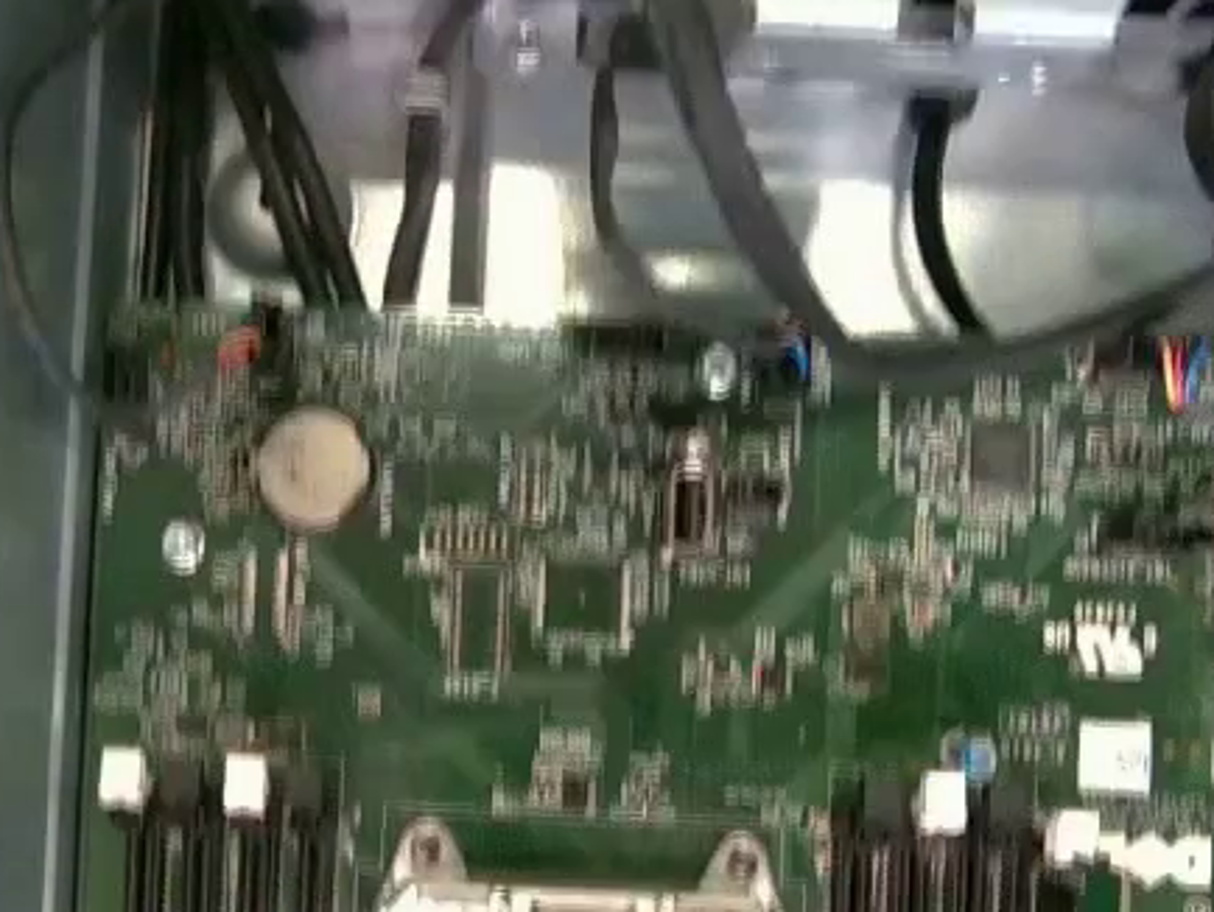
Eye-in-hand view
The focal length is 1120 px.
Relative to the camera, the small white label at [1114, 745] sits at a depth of 0.20 metres.
